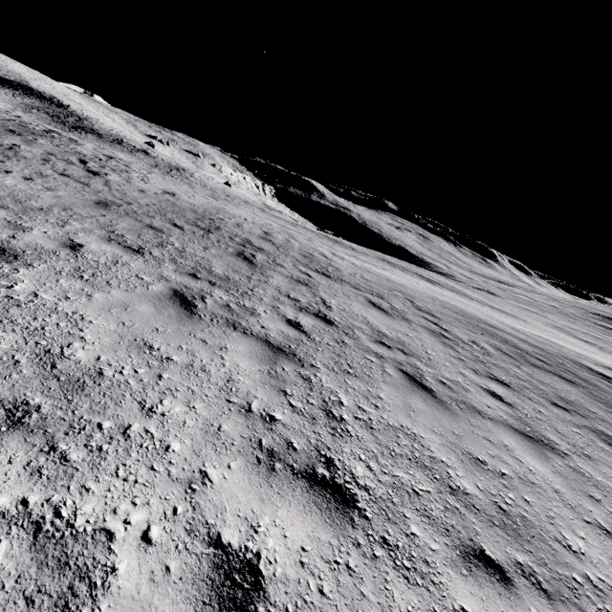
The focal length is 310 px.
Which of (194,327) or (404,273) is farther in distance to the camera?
(404,273)

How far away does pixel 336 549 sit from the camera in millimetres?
2096

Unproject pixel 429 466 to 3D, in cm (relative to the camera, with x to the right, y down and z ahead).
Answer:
(133, 173, 330)

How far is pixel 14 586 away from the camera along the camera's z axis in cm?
138

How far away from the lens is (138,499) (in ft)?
6.33

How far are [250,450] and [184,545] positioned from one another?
876mm

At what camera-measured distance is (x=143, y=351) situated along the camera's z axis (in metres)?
3.33

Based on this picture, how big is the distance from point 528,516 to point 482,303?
47.8m

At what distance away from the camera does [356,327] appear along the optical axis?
669 cm

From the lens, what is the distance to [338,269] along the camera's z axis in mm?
12344

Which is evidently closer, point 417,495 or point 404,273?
point 417,495

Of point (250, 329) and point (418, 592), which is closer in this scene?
point (418, 592)

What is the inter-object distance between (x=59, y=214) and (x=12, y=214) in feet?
3.09

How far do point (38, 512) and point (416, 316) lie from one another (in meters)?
9.35

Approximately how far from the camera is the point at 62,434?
84.7 inches

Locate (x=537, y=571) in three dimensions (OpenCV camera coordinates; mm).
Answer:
(1927, 2205, 2543)

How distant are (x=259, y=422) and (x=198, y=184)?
6367cm

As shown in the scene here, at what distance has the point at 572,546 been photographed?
2.95 meters

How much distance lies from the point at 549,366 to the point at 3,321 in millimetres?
12661

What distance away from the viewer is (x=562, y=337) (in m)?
43.3

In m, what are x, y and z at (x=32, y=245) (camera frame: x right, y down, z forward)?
(-4.25, -0.94, 4.75)

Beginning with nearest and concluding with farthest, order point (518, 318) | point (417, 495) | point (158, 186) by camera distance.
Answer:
point (417, 495), point (158, 186), point (518, 318)

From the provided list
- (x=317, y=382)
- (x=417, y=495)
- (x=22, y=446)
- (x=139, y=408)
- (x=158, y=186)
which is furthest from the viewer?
(x=158, y=186)
